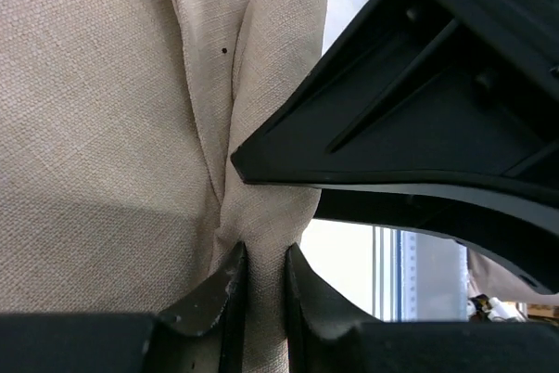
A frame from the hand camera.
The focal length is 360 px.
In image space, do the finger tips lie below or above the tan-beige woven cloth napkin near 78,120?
below
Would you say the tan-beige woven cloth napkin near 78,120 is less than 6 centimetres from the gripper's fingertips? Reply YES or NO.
NO
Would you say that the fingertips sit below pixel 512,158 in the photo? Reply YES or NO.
YES
